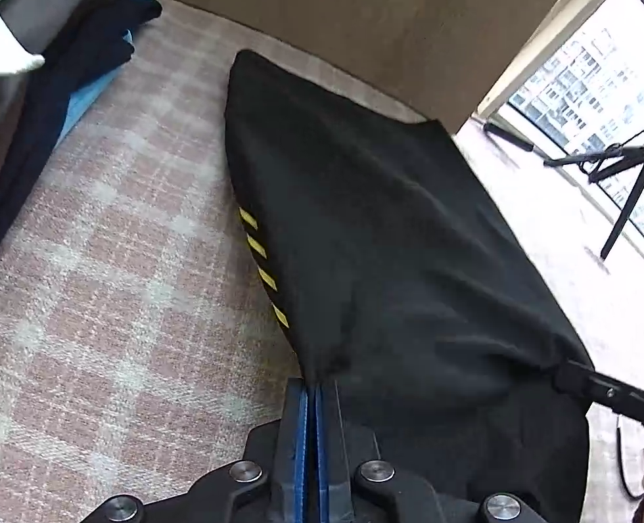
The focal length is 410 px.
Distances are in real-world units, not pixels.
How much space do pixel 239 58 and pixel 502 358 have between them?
282mm

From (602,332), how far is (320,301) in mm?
379

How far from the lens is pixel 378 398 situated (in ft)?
0.563

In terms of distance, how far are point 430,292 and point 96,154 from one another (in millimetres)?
201

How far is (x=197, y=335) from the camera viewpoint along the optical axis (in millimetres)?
167

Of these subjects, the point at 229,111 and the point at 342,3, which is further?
the point at 342,3

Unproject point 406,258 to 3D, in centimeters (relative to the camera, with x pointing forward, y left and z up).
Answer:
(23.5, -5.0, 0.2)

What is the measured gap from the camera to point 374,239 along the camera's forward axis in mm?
235

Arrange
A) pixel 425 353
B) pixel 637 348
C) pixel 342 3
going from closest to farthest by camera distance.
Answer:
pixel 425 353 → pixel 342 3 → pixel 637 348

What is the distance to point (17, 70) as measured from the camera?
0.269ft

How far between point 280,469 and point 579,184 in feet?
2.298

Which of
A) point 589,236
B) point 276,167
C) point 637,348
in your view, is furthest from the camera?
point 589,236

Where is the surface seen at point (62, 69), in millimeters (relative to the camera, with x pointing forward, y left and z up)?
(152, 126, 96)

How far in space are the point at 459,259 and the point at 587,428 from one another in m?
0.145

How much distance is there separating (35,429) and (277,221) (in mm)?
149

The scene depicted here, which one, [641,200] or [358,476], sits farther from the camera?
[641,200]

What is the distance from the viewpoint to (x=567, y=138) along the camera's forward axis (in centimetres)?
56.5

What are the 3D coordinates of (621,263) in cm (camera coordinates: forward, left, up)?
(55.3, -51.2, 0.5)

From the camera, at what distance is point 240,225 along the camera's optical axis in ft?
0.684

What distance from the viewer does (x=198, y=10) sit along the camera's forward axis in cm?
31.2

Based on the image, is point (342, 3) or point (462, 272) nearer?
point (462, 272)

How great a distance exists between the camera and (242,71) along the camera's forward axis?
27.1 cm

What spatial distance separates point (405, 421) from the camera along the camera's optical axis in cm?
17.5
